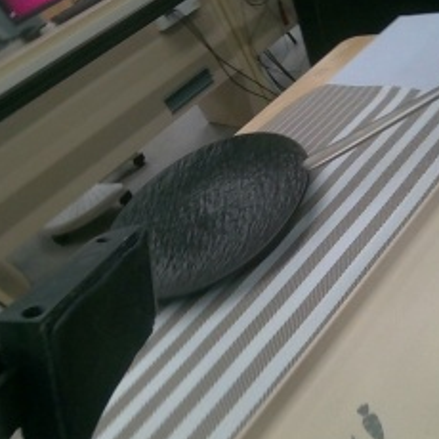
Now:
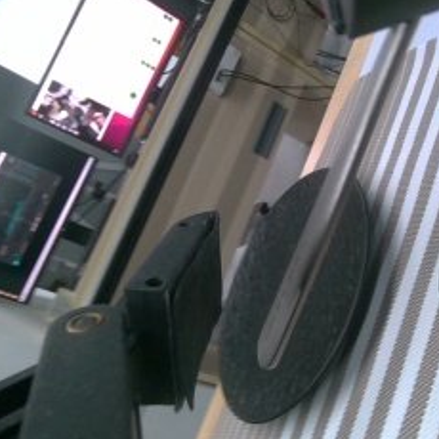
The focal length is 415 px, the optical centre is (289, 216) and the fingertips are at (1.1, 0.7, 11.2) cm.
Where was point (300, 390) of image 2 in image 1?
[194, 285]
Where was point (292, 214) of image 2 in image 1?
[227, 157]
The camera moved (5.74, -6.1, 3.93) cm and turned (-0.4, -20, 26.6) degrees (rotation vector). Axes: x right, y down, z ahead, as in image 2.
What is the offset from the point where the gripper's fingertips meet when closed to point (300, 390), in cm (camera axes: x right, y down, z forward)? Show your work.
Match in image 1: (194, 285)
Lens distortion: small
Without the rotation = (194, 285) rotated by (0.4, 20, -26.6) degrees = (376, 284)
Shift in y = 284 - 390 = -106 px
Pixels from centre = 284 - 216 = 68 px
Depth = (focal length * move down - pixels from centre * move ahead) / shift = (415 * (-6.1) - 68 * 3.93) / (-106) = (-2531.5 - 267.24) / (-106) = -2798.74 / (-106) = 26.4 cm
Right of the camera = (x - centre x) * depth / focal length = (300 - 289) * 26.4 / 415 = 0.7 cm
Down from the camera = (y - centre y) * depth / focal length = (390 - 216) * 26.4 / 415 = 11.1 cm
Offset = (right, down, depth) - fingertips = (0.7, 11.1, 26.4) - (1.1, 0.7, 11.2) = (-0.4, 10.4, 15.2) cm
Would the fingertips close on that exact spot? no
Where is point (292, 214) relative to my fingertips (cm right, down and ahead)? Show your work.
Match in image 1: (227, 157)
Lens distortion: small
Without the rotation = (227, 157) rotated by (0.4, 20, -26.6) degrees = (347, 155)
Shift in y = 155 - 214 = -59 px
Pixels from centre = 155 - 216 = -61 px
Depth = (focal length * move down - pixels from centre * move ahead) / shift = (415 * (-6.1) - (-61) * 3.93) / (-59) = (-2531.5 - (-239.73)) / (-59) = -2291.77 / (-59) = 38.8 cm
Right of the camera = (x - centre x) * depth / focal length = (292 - 289) * 38.8 / 415 = 0.3 cm
Down from the camera = (y - centre y) * depth / focal length = (214 - 216) * 38.8 / 415 = -0.2 cm
Offset = (right, down, depth) - fingertips = (0.3, -0.2, 38.8) - (1.1, 0.7, 11.2) = (-0.8, -0.9, 27.6) cm
Would the fingertips close on that exact spot? no
